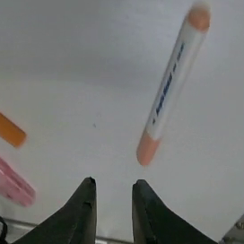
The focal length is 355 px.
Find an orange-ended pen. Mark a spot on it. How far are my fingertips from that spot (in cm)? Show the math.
Where the fingertips would meet: at (113, 184), depth ≈ 14.9 cm
Orange-ended pen: at (171, 84), depth ≈ 22.7 cm
Forward = object depth - fingertip depth = 22.7 - 14.9 = 7.8 cm
Right of the fingertips ≈ 3.6 cm
Down from the fingertips ≈ -5.3 cm
Distance = √(forward² + right² + down²) = √(7.8² + 3.6² + (-5.3)²) = 10.1 cm
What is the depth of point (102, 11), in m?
0.197
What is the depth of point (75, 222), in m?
0.095
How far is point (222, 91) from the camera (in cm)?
22.9
